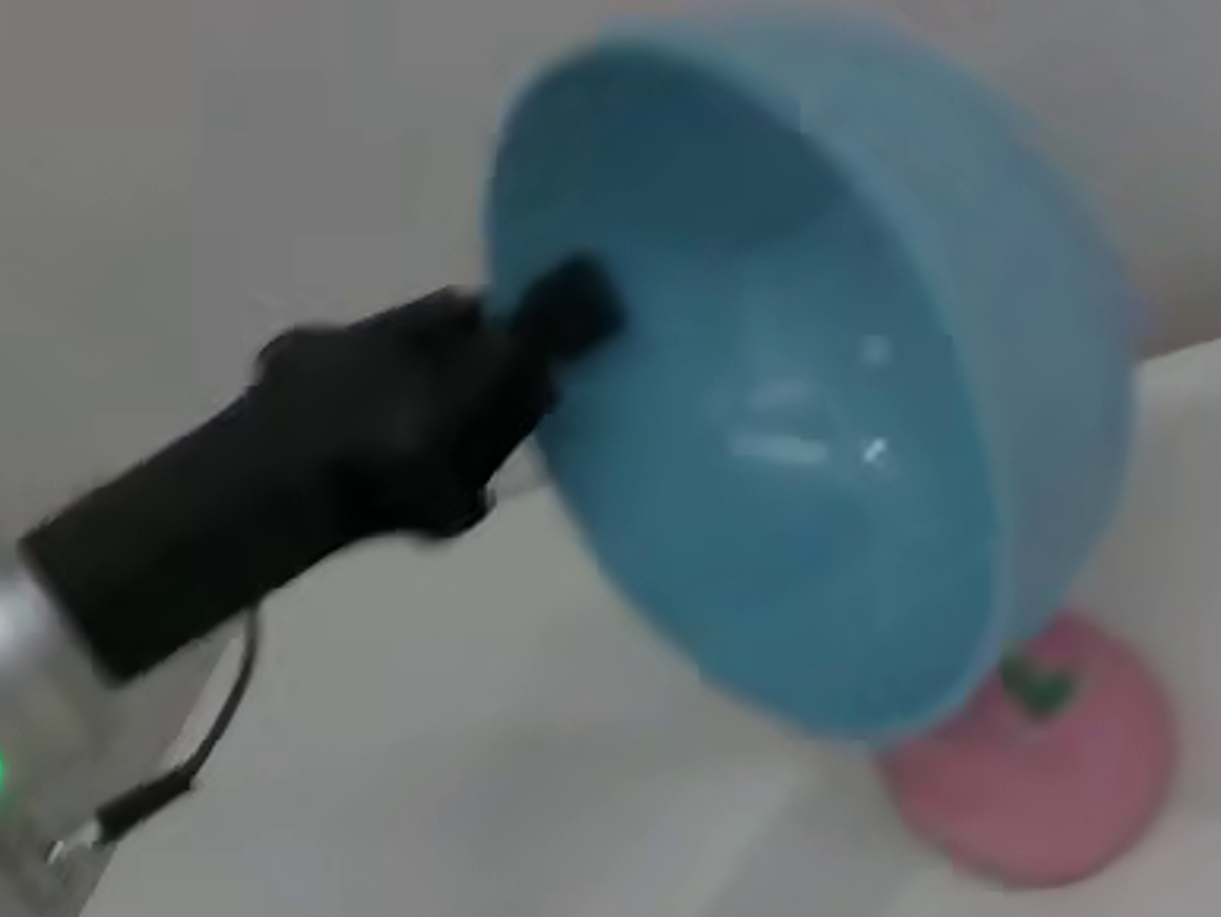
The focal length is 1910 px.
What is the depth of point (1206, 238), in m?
0.54
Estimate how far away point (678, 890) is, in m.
0.54
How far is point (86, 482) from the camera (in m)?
0.88
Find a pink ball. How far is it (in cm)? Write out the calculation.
Pixel: (1045, 779)
Edge pixels: (943, 852), (1159, 682)
Apparent size = √((1159 - 943)² + (852 - 682)²) = 275 px
True size ≈ 6.2 cm
Distance = focal length · true size / apparent size = 1910 · 6.2 / 275 = 43.1 cm
